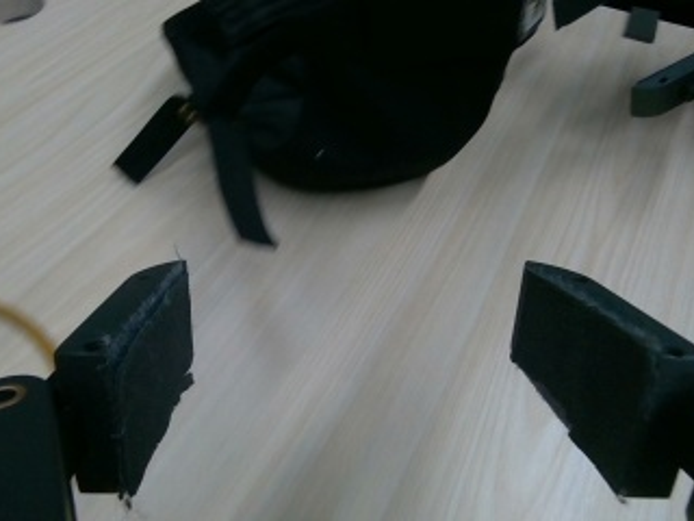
Q1. What's the z-distance of the spot at pixel (252, 235) from the camera?
A1. Roughly 18.2 cm.

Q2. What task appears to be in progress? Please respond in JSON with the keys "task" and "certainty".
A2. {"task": "possibly approaching or handling a black fabric-like item on a pale surface", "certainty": "low"}

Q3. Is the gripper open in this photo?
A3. Yes, the gripper is open.

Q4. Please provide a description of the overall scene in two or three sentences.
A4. The photo shows a pale surface with a wood-grain pattern, viewed between two dark gripper fingers at the lower left and lower right. A black, soft-looking item with hanging straps lies near the top of the view. Other dark parts are partly visible at the upper right, and a yellowish curved object appears at the left edge.

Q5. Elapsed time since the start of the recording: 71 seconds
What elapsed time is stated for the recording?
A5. The stated elapsed time is 71 seconds.

Q6. what is the distance from camera to the spot at pixel (204, 135) minus the distance to the point at (363, 87)
A6. Roughly 8.2 cm.

